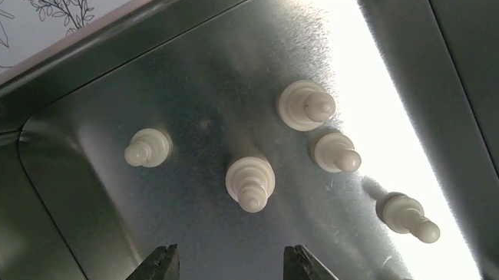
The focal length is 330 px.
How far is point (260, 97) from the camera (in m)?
0.14
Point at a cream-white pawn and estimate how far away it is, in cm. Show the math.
Pixel: (404, 219)
Edge pixels: (384, 205), (440, 233)
Size in the image = sqrt((440 - 384)^2 + (233 - 205)^2) = 63 px
Physical size ≈ 2.4 cm
Distance = focal length * physical size / size in the image = 330 * 2.4 / 63 = 12.6 cm
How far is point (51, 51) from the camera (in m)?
0.09
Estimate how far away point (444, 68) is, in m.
0.13
